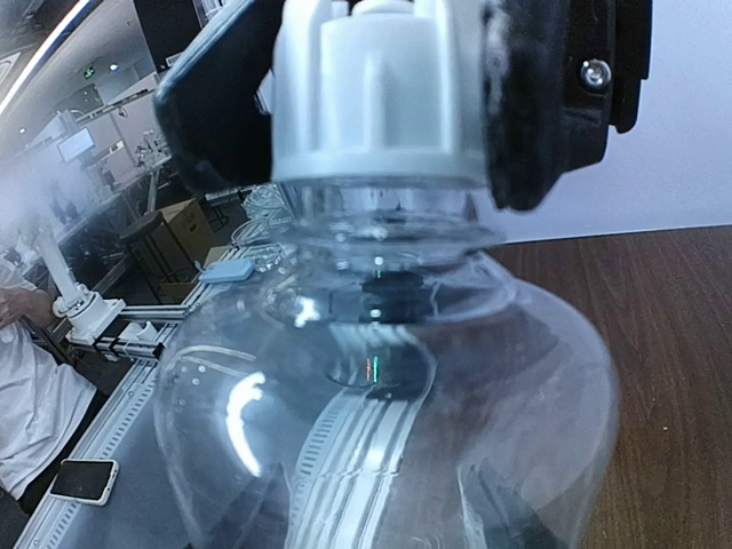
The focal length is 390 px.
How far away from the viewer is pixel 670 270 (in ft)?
1.499

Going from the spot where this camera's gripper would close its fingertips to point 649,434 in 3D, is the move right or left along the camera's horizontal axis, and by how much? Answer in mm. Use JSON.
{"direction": "right", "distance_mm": 280}

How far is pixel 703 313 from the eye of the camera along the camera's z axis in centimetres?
37.8

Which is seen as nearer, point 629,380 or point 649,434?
point 649,434

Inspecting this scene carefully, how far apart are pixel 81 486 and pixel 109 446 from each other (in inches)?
3.54

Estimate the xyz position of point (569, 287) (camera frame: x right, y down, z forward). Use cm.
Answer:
(28.3, 2.2, 50.8)

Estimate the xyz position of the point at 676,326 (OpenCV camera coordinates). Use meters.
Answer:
(0.387, 0.069, 0.384)

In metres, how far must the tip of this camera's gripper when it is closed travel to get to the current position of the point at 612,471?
0.332

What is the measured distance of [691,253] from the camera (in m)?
0.465

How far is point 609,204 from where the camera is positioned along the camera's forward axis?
1.920 ft

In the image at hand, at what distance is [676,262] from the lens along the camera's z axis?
46.3 centimetres

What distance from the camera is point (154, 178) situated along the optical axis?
10.568 feet

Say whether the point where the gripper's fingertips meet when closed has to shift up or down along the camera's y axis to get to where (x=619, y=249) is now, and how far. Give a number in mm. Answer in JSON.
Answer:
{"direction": "up", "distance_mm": 90}

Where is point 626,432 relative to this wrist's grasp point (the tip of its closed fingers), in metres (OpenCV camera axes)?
(0.258, 0.109, 0.222)

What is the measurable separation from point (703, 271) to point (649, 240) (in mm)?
114

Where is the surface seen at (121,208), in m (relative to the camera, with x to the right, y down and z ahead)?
(-2.186, -0.557, 2.889)

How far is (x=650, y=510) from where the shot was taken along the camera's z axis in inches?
9.54

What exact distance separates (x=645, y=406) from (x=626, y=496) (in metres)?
0.106

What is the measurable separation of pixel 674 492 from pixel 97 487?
725mm

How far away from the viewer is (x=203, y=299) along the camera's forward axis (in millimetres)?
794

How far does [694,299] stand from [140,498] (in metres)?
0.810

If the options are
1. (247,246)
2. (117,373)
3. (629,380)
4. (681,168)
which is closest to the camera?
(629,380)

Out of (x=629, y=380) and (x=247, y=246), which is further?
(x=247, y=246)

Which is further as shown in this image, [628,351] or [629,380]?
[628,351]

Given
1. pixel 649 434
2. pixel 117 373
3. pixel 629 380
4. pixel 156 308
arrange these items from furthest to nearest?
1. pixel 156 308
2. pixel 117 373
3. pixel 629 380
4. pixel 649 434

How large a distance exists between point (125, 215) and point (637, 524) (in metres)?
3.658

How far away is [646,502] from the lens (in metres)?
0.250
